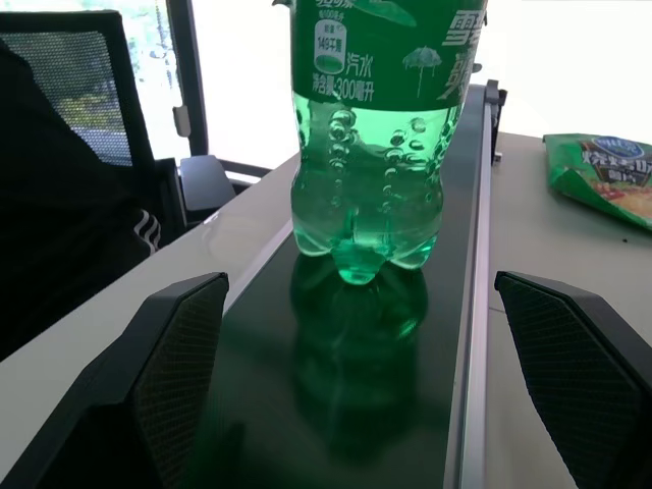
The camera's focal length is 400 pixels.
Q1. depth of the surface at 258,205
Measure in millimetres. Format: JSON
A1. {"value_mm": 368}

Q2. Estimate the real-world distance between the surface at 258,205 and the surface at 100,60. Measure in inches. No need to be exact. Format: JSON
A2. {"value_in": 23}

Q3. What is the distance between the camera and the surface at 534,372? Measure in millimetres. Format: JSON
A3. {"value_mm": 86}

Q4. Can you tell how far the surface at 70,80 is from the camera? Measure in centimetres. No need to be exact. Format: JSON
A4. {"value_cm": 72}

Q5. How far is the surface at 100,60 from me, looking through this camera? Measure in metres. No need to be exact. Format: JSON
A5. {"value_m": 0.73}

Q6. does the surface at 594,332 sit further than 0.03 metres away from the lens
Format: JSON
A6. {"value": true}

